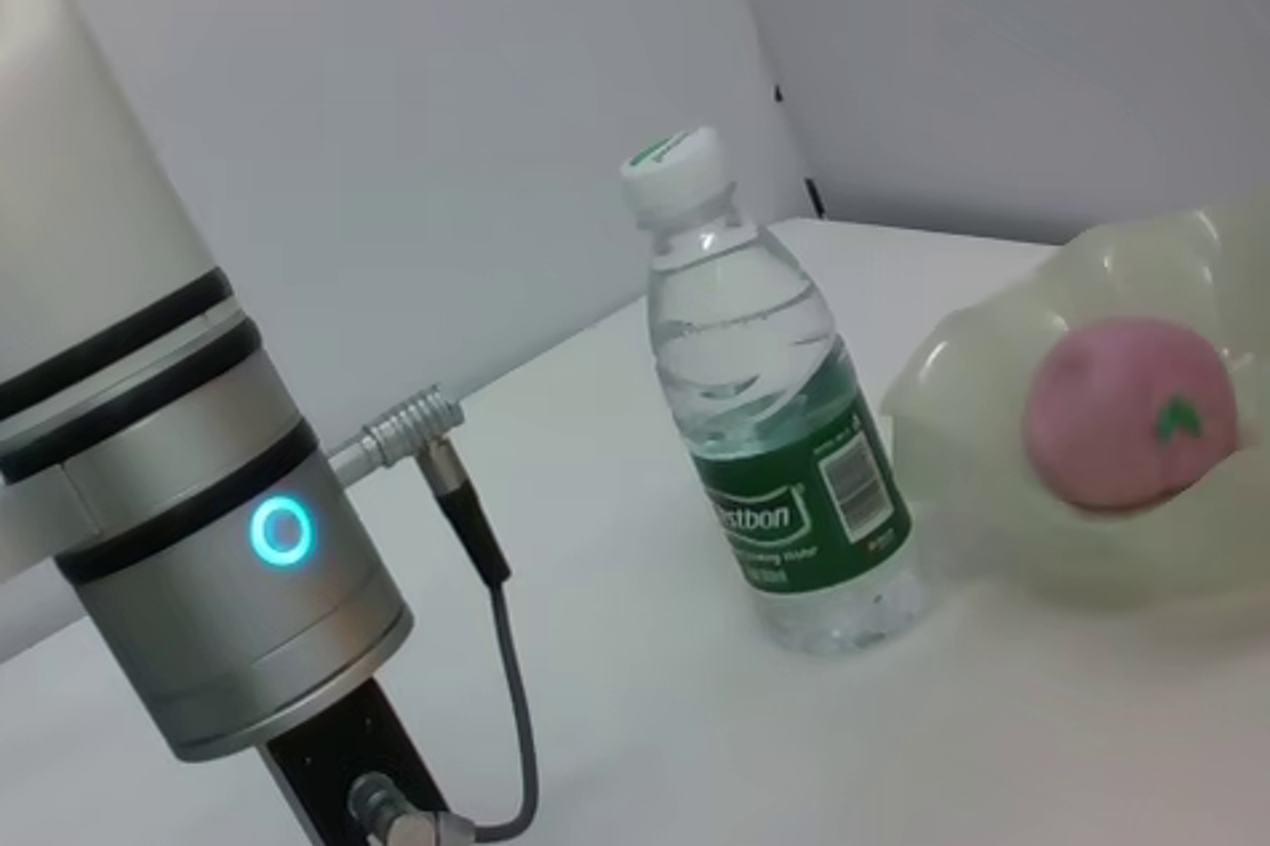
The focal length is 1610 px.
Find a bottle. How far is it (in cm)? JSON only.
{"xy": [756, 374], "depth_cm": 50.5}
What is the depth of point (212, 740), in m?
0.34
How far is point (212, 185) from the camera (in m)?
0.89
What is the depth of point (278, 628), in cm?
33.6
